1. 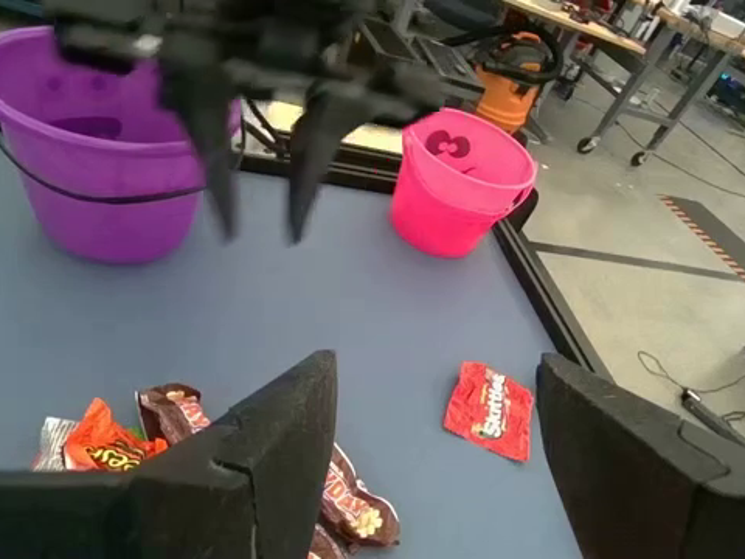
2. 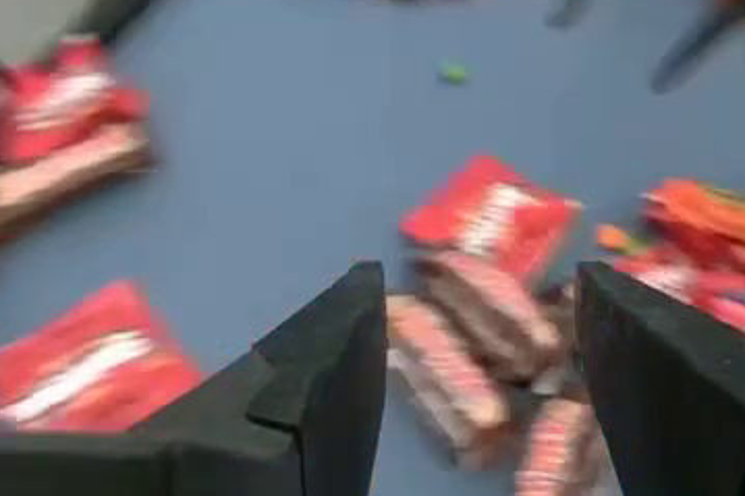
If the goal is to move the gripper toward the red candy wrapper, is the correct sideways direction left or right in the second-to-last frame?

right

